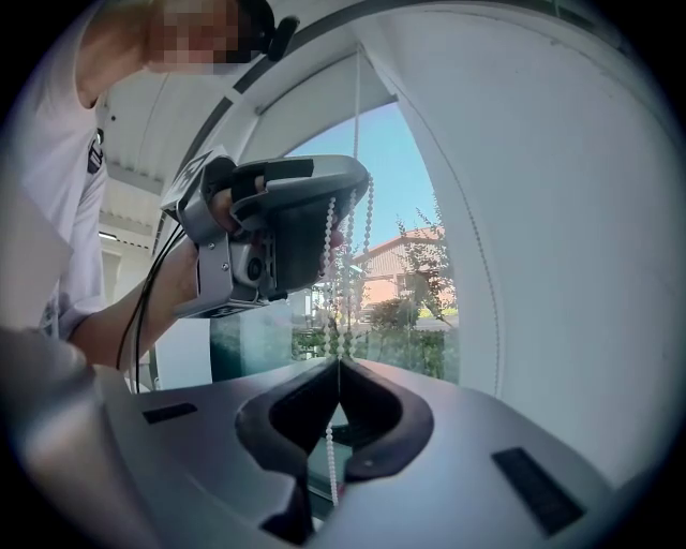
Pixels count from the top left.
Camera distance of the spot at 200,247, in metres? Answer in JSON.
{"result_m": 0.095}
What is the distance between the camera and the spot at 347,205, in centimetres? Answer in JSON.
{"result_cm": 13.2}
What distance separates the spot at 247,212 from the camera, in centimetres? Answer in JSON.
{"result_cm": 10.8}
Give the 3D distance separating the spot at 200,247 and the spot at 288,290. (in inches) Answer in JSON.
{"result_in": 3.2}
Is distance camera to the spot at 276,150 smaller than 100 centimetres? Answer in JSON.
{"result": true}
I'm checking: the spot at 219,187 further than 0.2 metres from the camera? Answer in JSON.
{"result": false}
